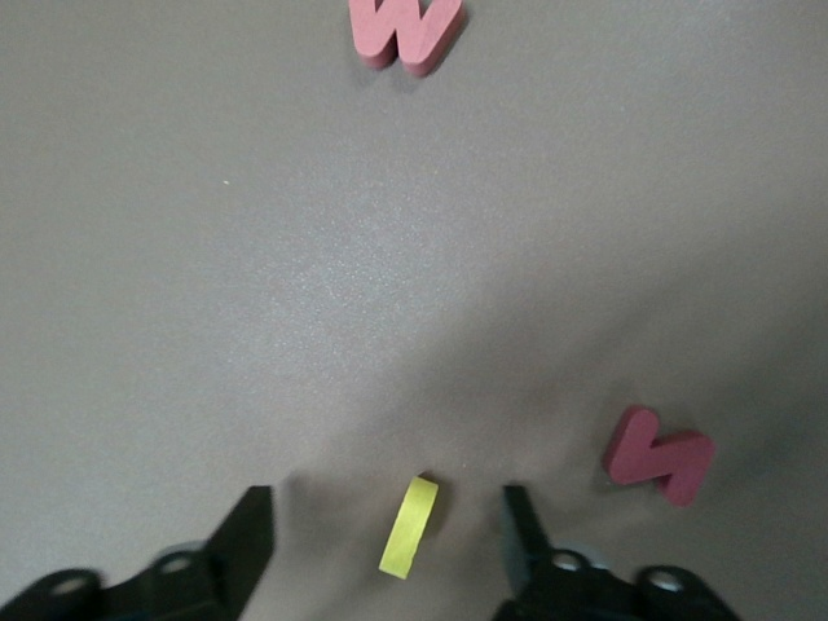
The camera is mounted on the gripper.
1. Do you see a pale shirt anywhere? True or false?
False
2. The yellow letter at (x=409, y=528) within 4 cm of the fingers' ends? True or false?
True
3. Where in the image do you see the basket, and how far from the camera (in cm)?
I can't tell, because I don't see any basket.
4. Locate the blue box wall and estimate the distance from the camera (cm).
No blue box wall in view, so I can't say.
